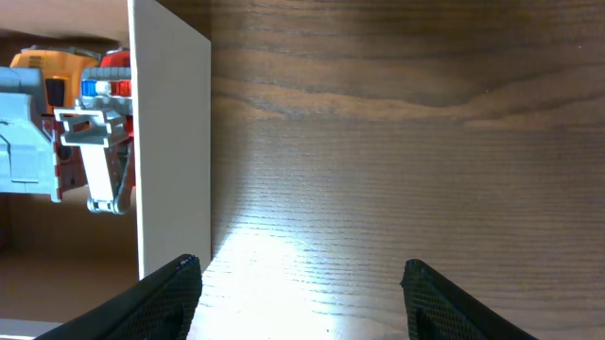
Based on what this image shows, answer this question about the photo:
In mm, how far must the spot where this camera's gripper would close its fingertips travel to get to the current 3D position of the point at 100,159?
139

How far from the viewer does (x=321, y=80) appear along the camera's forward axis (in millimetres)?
238

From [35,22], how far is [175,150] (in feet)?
0.49

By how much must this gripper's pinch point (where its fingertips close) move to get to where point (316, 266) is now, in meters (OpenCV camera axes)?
(0.014, 0.048, 0.165)

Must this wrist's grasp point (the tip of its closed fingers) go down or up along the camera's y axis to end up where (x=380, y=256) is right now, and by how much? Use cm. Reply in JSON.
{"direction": "down", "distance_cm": 3.8}

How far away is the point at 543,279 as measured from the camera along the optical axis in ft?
0.81

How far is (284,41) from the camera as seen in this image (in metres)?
0.24

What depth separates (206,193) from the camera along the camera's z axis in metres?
0.25

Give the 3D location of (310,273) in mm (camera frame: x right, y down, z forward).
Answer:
(9, 89, 261)

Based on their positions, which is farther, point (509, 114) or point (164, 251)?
point (509, 114)

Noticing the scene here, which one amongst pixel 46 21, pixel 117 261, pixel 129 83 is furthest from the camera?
pixel 117 261

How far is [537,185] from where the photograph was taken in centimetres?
23.8

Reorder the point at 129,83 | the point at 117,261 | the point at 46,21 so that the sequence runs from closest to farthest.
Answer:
the point at 129,83 < the point at 46,21 < the point at 117,261

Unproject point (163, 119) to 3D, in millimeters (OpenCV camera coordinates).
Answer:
(-76, -27, 170)

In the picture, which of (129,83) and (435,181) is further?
(435,181)

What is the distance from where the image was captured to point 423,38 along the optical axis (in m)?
0.23

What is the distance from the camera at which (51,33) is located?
23.6 cm

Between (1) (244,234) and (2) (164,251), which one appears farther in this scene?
(1) (244,234)

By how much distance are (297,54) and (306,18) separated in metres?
0.03

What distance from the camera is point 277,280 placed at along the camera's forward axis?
0.867ft

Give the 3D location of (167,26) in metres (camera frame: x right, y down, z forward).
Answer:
(-0.073, -0.079, 0.169)

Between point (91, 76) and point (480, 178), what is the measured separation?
0.28m

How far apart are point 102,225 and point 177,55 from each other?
0.575 ft

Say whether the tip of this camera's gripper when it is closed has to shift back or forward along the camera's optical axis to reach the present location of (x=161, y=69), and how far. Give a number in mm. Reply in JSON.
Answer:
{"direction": "forward", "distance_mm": 71}

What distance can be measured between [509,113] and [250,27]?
8.21 inches

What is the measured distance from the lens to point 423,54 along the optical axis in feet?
0.76

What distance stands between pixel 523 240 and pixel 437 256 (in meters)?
0.07
